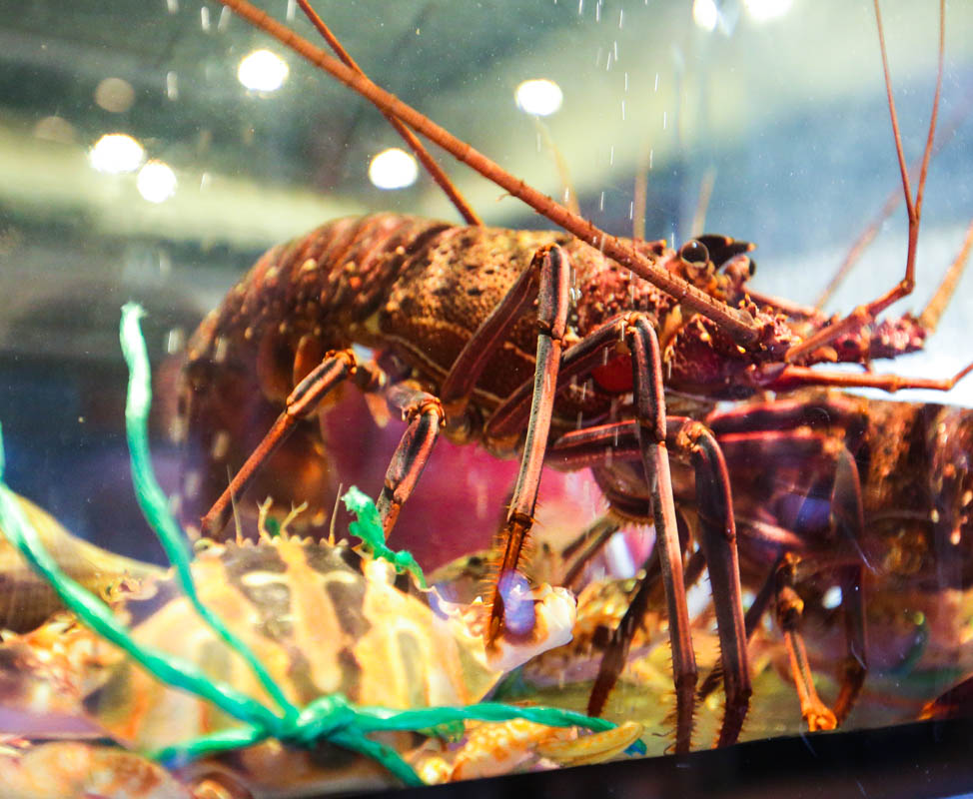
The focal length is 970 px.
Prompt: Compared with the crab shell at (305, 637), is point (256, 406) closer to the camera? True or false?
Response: False.

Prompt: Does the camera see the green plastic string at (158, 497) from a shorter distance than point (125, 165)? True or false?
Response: True.

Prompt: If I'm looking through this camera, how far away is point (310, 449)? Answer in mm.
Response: Looking through the camera, point (310, 449) is about 415 millimeters away.

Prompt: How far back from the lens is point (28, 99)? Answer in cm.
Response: The camera is separated from point (28, 99) by 33.5 centimeters.

